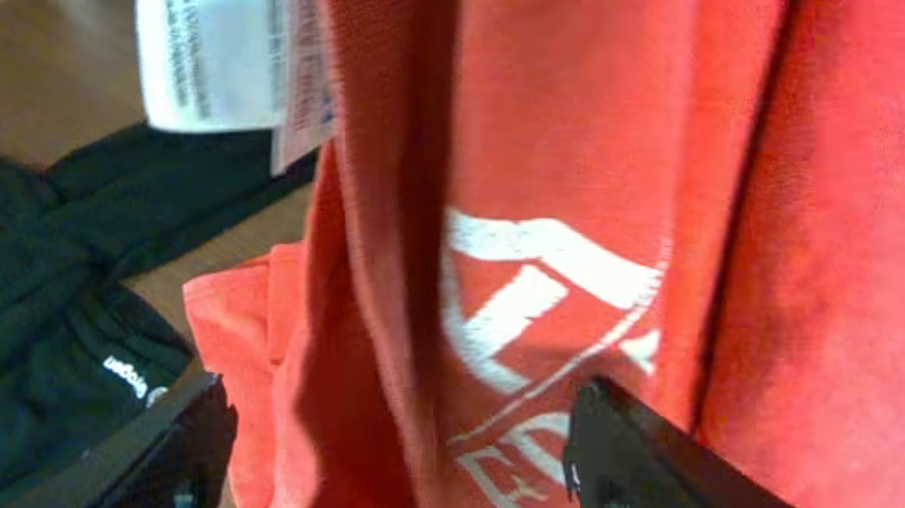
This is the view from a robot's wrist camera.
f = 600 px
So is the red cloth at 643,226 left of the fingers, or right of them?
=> right
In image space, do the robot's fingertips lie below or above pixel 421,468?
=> above
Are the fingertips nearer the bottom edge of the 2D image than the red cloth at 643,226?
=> yes
